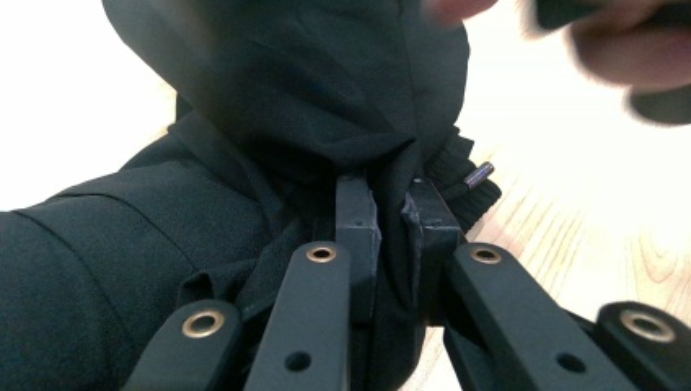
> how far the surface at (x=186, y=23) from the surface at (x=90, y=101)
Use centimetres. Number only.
8.9
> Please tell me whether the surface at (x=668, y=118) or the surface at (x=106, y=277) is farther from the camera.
surface at (x=668, y=118)
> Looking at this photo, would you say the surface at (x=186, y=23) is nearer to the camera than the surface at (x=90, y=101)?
yes
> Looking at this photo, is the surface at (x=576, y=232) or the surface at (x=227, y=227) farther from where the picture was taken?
surface at (x=576, y=232)
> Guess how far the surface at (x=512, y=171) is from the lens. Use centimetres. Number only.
22.1
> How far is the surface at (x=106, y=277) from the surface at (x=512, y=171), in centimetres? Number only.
21.4
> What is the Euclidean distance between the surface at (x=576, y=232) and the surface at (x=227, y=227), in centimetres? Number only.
20.0
